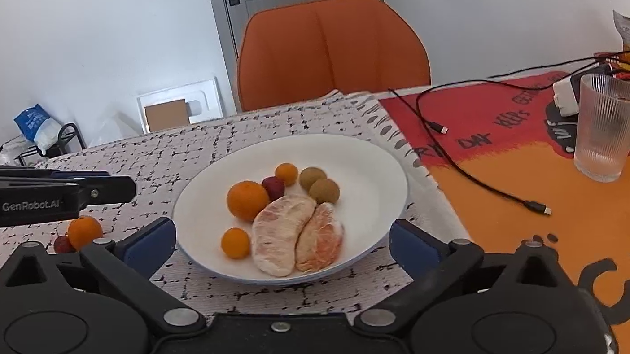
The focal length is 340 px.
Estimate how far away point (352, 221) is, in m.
0.275
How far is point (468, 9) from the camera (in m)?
0.918
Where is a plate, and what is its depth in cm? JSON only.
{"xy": [372, 181], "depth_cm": 30.0}
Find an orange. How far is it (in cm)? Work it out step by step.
Position in the image: (247, 197)
Edge pixels: (232, 214), (259, 184)
Size in the image = √((259 − 232)² + (214 − 184)²) = 40 px
True size ≈ 3.7 cm
Depth = focal length × true size ÷ size in the image = 340 × 3.7 ÷ 40 = 31.4 cm
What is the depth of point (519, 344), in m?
0.040
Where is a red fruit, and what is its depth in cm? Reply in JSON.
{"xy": [274, 185], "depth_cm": 31.9}
